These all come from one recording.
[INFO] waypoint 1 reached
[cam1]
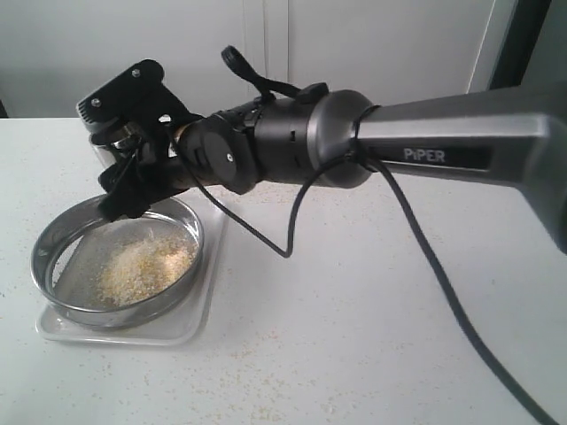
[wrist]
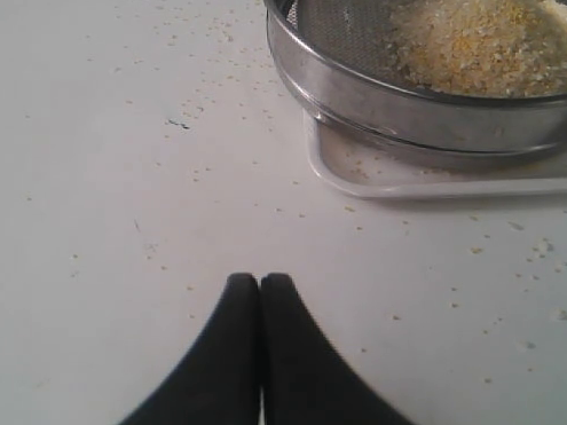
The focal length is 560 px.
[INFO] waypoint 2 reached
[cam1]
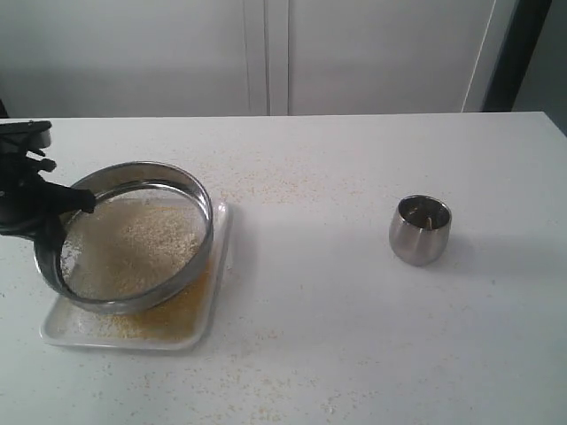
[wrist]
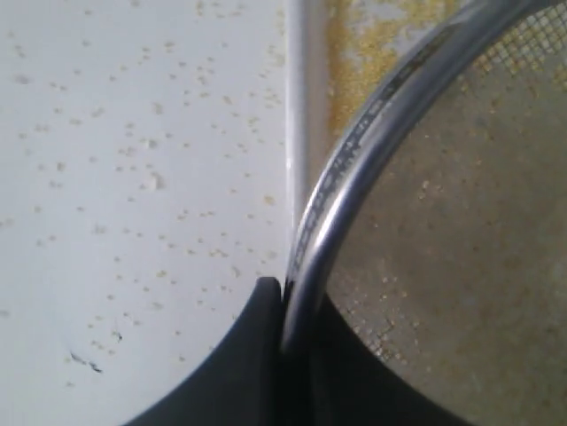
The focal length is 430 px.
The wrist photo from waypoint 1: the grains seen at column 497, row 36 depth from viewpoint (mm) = 293
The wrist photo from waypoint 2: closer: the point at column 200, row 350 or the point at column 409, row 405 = point at column 409, row 405
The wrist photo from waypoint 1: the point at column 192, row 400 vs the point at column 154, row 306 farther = point at column 154, row 306
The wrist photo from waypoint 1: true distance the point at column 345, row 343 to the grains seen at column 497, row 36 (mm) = 177
